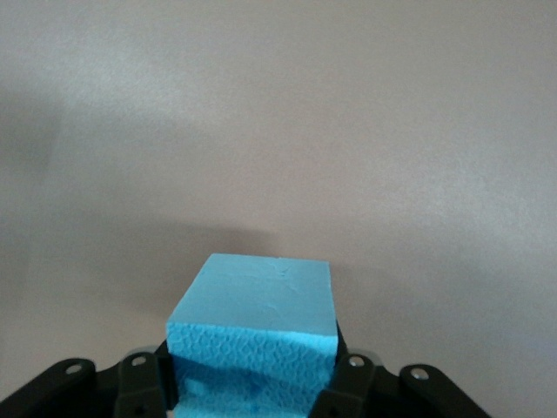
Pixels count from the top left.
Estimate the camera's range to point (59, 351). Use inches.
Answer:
Looks like 9.7 inches.
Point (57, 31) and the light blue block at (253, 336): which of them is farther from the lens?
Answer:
Point (57, 31) is deeper.
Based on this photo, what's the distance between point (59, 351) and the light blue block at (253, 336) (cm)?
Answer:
It's about 21.4 centimeters.
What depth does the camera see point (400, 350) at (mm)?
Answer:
Somewhere near 241 millimeters.
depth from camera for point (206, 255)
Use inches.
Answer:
Somewhere near 9.3 inches.
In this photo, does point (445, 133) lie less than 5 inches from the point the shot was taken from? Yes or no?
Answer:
No
